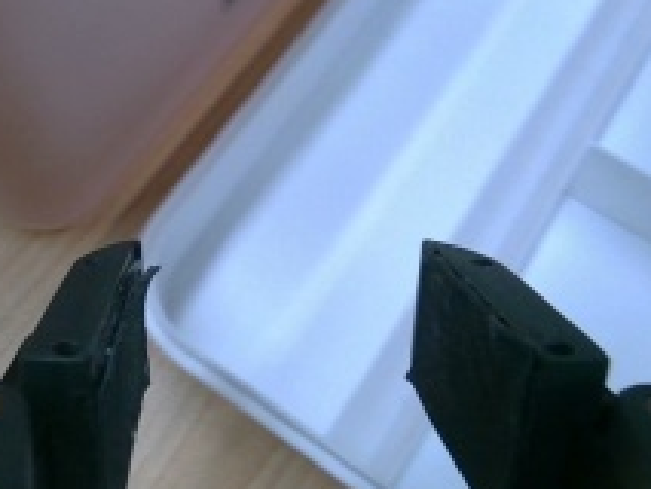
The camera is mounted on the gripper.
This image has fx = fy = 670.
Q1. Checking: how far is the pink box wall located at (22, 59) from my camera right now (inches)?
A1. 4.7 in

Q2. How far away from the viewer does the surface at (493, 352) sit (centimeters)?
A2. 7.8 cm

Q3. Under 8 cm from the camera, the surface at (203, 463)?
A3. No

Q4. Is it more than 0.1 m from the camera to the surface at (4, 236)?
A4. Yes

